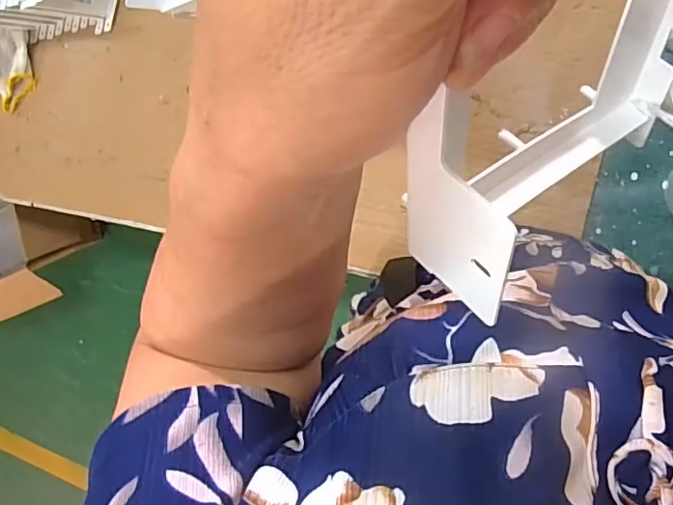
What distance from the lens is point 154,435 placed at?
209 millimetres

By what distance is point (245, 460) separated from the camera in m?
0.202

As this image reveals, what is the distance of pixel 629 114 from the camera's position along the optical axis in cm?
21.4

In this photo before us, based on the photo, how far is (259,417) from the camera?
229 mm

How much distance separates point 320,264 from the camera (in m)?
0.212

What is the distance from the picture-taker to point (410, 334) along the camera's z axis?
0.235 meters

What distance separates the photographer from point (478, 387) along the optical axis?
20.2cm
